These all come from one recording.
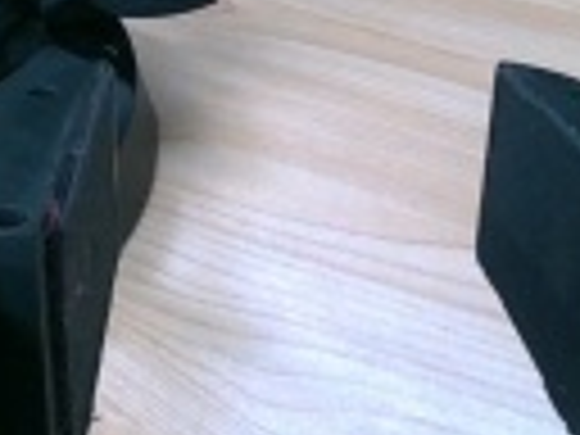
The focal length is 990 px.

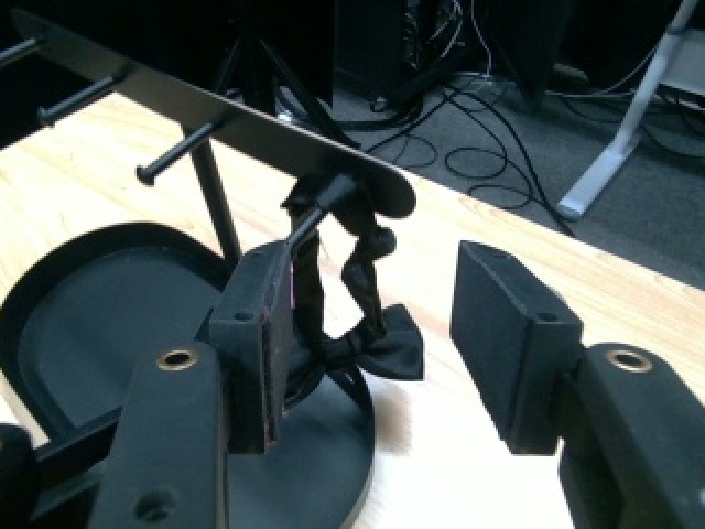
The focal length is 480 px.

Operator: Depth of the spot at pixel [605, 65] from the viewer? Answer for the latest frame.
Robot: 173.4 centimeters from the camera.
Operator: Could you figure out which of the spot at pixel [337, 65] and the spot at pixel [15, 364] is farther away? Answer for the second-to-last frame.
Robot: The spot at pixel [337, 65] is further.
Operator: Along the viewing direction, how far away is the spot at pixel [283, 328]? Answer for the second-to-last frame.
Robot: About 28.8 centimeters from the camera.
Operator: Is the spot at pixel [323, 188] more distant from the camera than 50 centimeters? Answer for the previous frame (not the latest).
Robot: no
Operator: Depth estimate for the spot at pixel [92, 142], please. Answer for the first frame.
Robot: Maybe 9.1 centimeters.
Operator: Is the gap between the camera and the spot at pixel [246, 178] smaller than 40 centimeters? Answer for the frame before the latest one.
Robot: yes
